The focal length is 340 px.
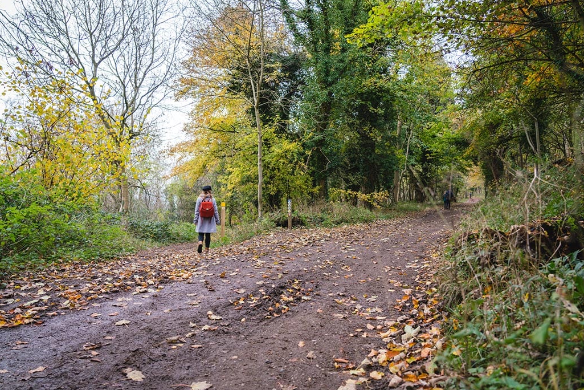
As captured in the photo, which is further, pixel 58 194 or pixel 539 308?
pixel 58 194

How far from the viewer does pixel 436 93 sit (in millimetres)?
19225

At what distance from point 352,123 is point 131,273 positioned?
1532 cm

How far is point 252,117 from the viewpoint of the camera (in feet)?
63.1

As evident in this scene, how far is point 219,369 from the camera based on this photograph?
3.27m

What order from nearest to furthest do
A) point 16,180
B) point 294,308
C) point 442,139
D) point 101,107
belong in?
point 294,308 < point 16,180 < point 101,107 < point 442,139

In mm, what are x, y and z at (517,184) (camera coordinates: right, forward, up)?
(5002, 7516, 234)

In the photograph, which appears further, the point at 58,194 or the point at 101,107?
the point at 101,107

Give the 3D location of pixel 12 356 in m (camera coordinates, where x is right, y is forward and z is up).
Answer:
(-2.74, 3.34, -1.58)

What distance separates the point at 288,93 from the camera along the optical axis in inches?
793

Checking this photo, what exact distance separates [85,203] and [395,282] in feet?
31.3

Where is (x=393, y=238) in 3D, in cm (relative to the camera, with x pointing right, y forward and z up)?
(314, 1048, -133)

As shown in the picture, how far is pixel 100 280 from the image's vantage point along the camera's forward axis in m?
6.14

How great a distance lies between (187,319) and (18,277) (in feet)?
12.6

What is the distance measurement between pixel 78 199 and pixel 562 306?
37.2ft

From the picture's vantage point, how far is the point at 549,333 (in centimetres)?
203

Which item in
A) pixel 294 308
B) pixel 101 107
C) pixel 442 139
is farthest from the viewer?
pixel 442 139

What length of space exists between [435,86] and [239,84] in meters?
10.5

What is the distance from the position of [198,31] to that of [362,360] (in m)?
14.5

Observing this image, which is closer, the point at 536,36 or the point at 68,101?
the point at 536,36

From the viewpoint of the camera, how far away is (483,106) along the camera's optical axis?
902 centimetres

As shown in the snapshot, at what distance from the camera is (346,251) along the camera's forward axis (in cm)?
839

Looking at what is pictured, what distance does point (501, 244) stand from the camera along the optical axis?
13.1 ft
